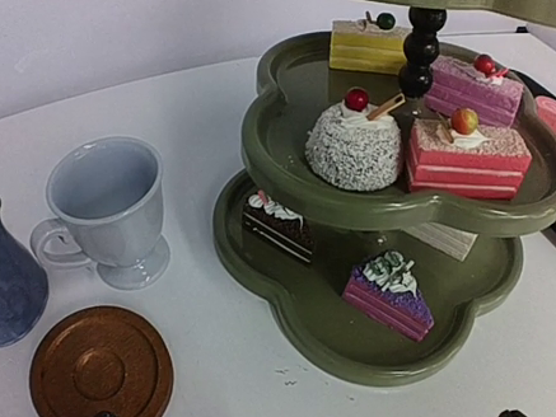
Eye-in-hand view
depth check: the spot at pixel (308, 256) vs the spot at pixel (99, 333), which is farther
Answer: the spot at pixel (308, 256)
What's the depth of the spot at pixel (112, 235) in this frame?
Answer: 27 centimetres
Is it the spot at pixel (512, 148) or the spot at pixel (141, 314) that's farther from the camera?
Answer: the spot at pixel (141, 314)
